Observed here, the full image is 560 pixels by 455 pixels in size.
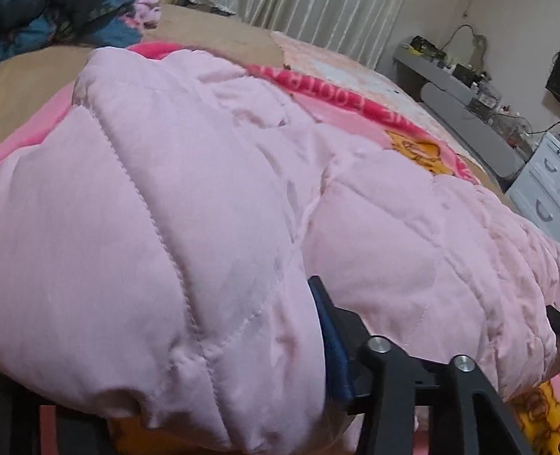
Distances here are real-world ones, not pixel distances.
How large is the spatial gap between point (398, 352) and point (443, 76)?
8.282 feet

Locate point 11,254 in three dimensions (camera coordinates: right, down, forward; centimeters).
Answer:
(-6.6, 0.8, 5.4)

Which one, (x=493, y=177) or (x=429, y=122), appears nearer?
(x=429, y=122)

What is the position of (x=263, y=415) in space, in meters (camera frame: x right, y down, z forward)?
(-0.003, 0.052, 0.073)

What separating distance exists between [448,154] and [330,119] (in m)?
0.379

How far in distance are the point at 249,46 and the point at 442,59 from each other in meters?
2.409

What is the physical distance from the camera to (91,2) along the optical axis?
0.460m

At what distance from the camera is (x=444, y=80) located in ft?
6.239

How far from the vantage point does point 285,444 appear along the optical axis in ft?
0.248

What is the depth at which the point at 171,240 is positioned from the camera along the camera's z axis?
69 mm

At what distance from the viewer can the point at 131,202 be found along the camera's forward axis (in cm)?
6.8

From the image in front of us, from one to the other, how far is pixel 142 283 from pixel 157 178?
26mm

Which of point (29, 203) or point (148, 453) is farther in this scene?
point (148, 453)

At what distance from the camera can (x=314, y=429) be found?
0.259 feet

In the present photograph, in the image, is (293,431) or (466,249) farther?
(466,249)

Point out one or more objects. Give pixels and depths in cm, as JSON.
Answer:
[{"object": "folded pink quilted jacket", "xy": [185, 193], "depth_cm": 7.3}]

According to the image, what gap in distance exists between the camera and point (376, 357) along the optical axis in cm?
7.6

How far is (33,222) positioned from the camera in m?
0.060
